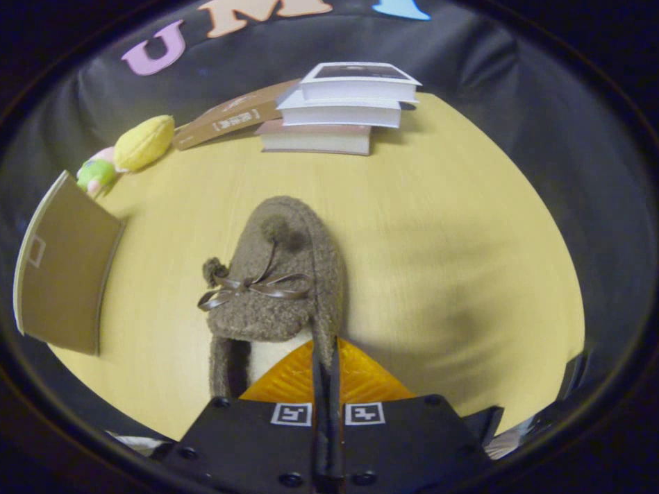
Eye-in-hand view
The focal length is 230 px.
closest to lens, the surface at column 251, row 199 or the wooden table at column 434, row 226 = the wooden table at column 434, row 226
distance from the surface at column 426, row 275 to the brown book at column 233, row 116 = 15 inches
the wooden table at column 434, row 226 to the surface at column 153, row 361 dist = 15 inches
